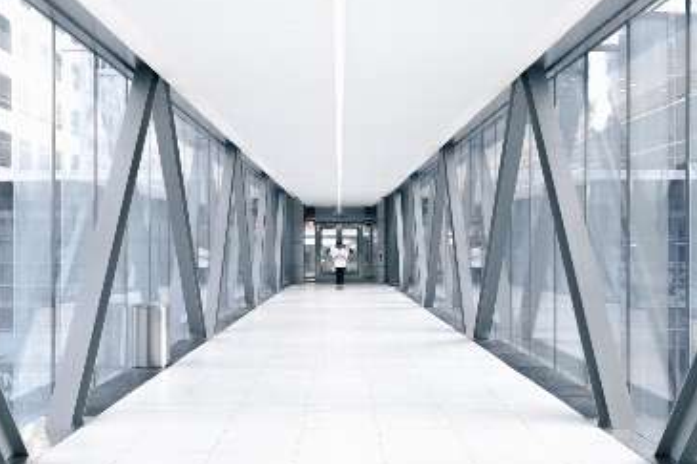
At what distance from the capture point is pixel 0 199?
26.2 ft

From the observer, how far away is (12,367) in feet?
29.1

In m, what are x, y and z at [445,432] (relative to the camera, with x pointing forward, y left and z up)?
(7.25, -0.88, -1.82)

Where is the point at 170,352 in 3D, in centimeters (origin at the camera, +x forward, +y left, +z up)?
(1256, 280, -189)

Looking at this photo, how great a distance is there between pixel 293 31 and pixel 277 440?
12.1 ft

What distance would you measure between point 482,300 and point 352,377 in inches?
165

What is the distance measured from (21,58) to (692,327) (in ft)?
24.7

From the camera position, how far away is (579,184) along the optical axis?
12698 millimetres

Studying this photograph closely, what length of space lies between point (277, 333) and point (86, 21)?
8.60 meters

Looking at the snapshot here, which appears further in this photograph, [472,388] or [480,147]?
[480,147]

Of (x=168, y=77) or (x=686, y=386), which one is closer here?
(x=686, y=386)

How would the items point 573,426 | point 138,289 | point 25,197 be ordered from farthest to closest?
point 138,289
point 25,197
point 573,426

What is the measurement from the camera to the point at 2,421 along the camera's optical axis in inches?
238

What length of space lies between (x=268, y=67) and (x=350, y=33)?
168 centimetres

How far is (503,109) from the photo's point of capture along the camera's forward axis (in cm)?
1447

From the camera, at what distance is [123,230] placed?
28.6 feet

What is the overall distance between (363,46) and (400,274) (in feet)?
77.4

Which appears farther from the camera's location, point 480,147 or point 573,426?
point 480,147

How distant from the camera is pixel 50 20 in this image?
8.46 m

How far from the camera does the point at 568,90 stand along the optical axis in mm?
12384

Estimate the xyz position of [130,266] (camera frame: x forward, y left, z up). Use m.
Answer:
(13.24, 3.61, -0.57)

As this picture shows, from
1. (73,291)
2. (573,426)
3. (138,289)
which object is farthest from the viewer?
(138,289)

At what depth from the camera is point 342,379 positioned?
10225mm
